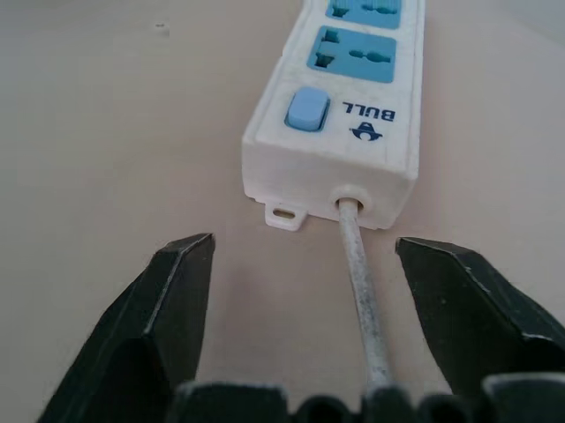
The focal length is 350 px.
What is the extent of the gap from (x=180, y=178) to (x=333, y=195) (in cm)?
6.9

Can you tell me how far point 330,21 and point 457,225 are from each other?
0.118 metres

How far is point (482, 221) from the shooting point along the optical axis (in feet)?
0.514

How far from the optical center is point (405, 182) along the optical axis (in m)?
0.124

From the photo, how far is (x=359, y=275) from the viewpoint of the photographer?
101 mm

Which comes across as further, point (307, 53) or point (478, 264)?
point (307, 53)

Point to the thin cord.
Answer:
(363,273)

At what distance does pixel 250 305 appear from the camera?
123 mm

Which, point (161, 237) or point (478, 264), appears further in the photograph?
point (161, 237)

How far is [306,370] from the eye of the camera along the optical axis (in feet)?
0.363

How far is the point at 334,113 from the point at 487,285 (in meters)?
0.088

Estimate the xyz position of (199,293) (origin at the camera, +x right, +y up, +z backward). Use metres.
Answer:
(-0.019, -0.020, -0.083)

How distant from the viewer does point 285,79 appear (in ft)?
0.455

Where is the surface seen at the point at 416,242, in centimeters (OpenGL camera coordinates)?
(3.7, -0.9, -9.4)

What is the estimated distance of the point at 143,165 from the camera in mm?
158

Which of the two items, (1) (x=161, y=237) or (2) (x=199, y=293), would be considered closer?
(2) (x=199, y=293)

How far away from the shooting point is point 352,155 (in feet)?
0.405

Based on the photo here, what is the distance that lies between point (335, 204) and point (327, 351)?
0.178 feet
